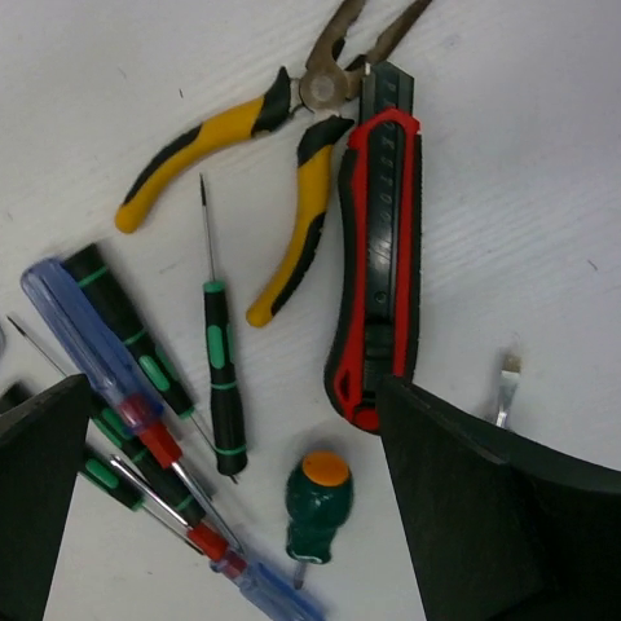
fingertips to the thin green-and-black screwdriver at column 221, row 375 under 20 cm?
yep
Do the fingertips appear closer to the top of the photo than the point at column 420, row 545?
Yep.
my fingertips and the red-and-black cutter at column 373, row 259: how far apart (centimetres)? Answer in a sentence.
Measured from the fingertips, the red-and-black cutter at column 373, row 259 is 9.7 cm away.
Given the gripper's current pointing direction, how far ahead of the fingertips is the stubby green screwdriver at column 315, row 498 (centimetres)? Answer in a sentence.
Along the tool axis, the stubby green screwdriver at column 315, row 498 sits beyond the tool tip by 1.2 cm.
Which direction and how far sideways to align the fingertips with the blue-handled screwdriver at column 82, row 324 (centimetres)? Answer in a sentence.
The left-right offset of the blue-handled screwdriver at column 82, row 324 with respect to the end effector is 7.1 cm left.
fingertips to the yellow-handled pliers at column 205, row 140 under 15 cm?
yep
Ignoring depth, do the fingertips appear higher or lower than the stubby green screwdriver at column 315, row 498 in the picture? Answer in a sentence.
The fingertips are higher in the picture.
